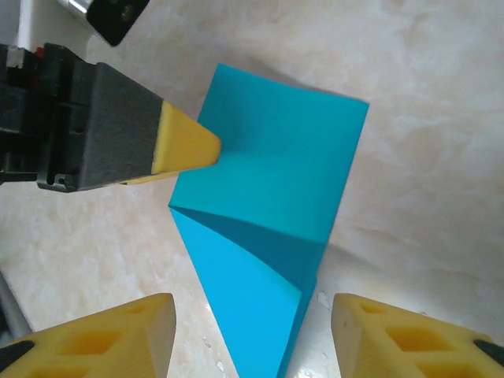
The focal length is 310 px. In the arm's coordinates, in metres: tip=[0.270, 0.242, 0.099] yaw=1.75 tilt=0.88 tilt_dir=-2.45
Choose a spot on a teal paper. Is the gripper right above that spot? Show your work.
Teal paper: pixel (254, 214)
Where the gripper would land: (339, 296)
Offset right in the image ≈ -0.048 m
Offset up in the image ≈ 0.049 m
Image right, in the arm's axes = (cos(yaw), sin(yaw)) = (cos(1.75), sin(1.75)) = (-0.178, 0.984)
Image up, in the arm's axes = (-sin(yaw), cos(yaw)) = (-0.984, -0.178)
Move = offset right · image right + offset up · image up = -0.048 · (-0.178, 0.984) + 0.049 · (-0.984, -0.178) = (-0.040, -0.056) m
Goal = tip + move = (0.270, 0.242) + (-0.040, -0.056) = (0.230, 0.186) m
Distance to move = √((-0.040)² + (-0.056)²) = 0.069 m
Lined up (within 0.02 m)? 0.069 ≥ 0.02, so no
